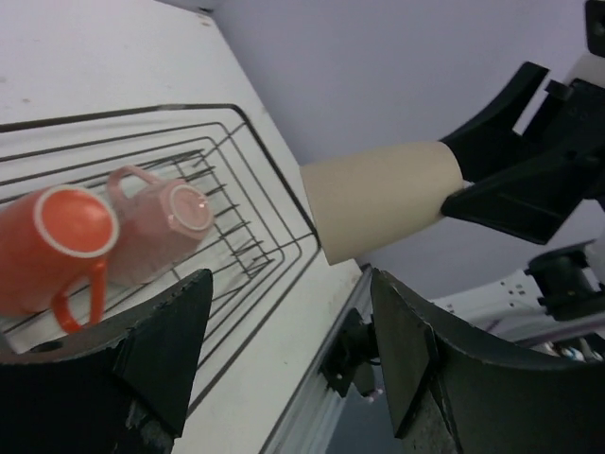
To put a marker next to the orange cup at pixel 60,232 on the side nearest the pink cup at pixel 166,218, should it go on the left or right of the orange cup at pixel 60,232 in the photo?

Right

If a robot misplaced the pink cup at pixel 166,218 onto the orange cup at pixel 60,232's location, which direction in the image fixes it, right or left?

Right

